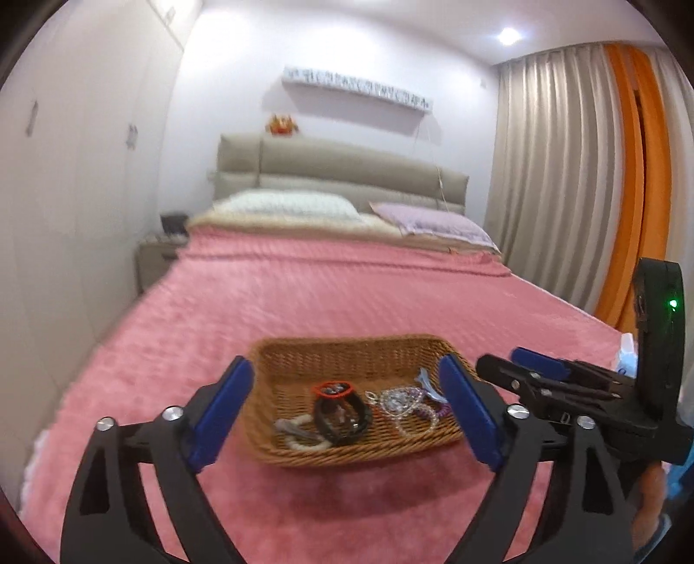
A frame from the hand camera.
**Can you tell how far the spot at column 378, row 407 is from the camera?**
~31.0 centimeters

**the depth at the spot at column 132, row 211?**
~121.2 centimeters

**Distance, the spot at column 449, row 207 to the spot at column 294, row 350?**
~194.9 centimeters

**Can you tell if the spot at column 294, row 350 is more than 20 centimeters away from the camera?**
yes

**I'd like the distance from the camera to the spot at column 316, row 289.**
~71.4 centimeters

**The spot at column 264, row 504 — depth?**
~17.7 centimeters

